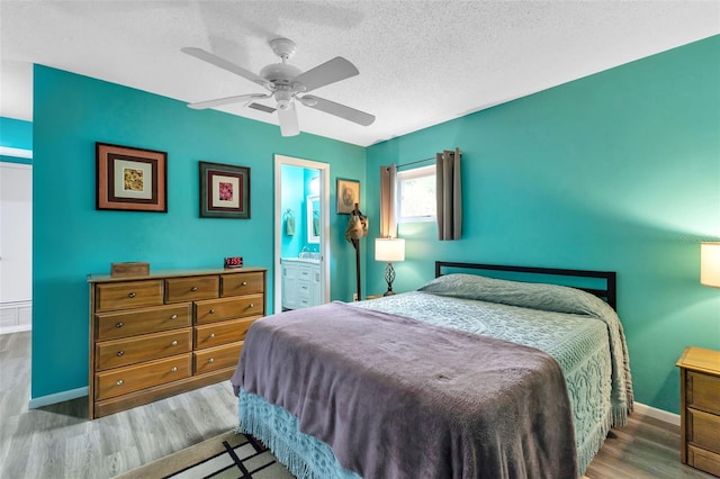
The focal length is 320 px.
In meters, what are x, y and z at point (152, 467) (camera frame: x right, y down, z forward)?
(-1.15, 1.27, 1.80)

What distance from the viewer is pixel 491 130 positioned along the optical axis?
3.31 metres

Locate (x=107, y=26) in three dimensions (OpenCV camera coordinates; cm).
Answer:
(-159, -134, 203)

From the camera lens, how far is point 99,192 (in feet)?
8.87

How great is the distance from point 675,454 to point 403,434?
1.95 m

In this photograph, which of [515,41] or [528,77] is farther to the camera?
[528,77]

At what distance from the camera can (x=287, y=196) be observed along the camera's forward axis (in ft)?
18.5

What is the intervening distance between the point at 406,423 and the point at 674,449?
2.01 meters

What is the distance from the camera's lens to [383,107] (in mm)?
3320

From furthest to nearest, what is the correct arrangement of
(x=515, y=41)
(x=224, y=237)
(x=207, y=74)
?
(x=224, y=237)
(x=207, y=74)
(x=515, y=41)

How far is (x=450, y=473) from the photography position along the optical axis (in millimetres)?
1020

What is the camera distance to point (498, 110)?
3.25m

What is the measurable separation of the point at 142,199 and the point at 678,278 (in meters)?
4.27

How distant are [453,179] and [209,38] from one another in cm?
254

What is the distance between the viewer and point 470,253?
348 centimetres

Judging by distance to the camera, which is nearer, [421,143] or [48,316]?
[48,316]

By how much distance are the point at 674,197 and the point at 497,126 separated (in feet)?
5.04

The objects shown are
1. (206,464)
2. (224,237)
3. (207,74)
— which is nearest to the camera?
(206,464)

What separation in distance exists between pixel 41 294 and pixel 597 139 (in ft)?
14.9

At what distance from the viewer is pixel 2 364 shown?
10.3 ft

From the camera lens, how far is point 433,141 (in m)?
3.88

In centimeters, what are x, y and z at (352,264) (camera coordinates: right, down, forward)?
(-11, 36, 466)

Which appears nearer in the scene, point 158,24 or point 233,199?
point 158,24
